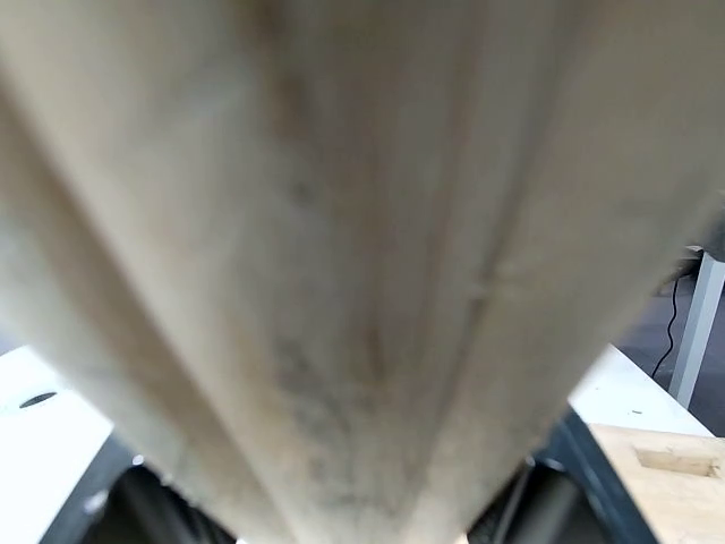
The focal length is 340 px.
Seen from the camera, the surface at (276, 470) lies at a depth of 5.2 cm.
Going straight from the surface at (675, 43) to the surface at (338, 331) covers 4.4 cm.
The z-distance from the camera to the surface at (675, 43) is 3.3 cm.
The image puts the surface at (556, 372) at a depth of 4.0 cm.
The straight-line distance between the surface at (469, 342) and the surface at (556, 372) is 1.3 cm.
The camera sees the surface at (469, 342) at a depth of 3.6 cm.
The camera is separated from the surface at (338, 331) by 3.6 cm.
